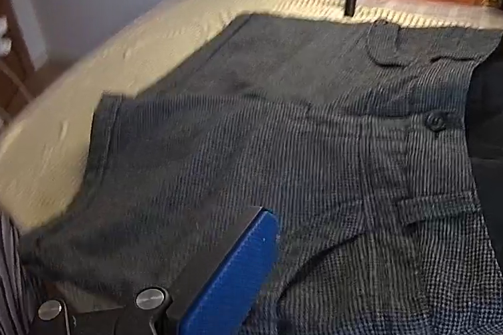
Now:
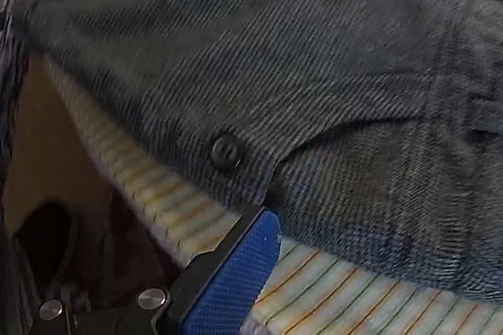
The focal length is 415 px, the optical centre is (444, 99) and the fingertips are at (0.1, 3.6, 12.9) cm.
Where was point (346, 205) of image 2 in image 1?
[336, 312]
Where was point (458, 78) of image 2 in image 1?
[381, 192]
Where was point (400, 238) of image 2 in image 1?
[381, 319]
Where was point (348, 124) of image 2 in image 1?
[315, 256]
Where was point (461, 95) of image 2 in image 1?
[388, 204]
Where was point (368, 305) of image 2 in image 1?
out of view
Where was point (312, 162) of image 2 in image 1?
[300, 293]
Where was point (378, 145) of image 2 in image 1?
[342, 262]
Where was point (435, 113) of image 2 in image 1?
[374, 224]
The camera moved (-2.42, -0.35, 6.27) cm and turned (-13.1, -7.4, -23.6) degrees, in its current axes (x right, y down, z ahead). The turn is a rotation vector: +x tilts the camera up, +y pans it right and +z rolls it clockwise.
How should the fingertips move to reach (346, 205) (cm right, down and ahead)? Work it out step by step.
Match in image 1: (336, 312)
Lens distortion: too large to triangulate
Depth ≈ 17.0 cm
Right of the camera ≈ -4.2 cm
Down from the camera ≈ 4.5 cm
From the fingertips = (right, down, depth) − fingertips = (-4.2, 4.5, 17.0) − (0.1, 3.6, 12.9) = (-4.3, 0.9, 4.1) cm
Between the fingers? no
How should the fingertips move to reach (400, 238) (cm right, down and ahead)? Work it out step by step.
Match in image 1: (381, 319)
Lens distortion: too large to triangulate
Depth ≈ 16.3 cm
Right of the camera ≈ -1.8 cm
Down from the camera ≈ 5.7 cm
From the fingertips = (right, down, depth) − fingertips = (-1.8, 5.7, 16.3) − (0.1, 3.6, 12.9) = (-1.9, 2.1, 3.4) cm
Between the fingers? no
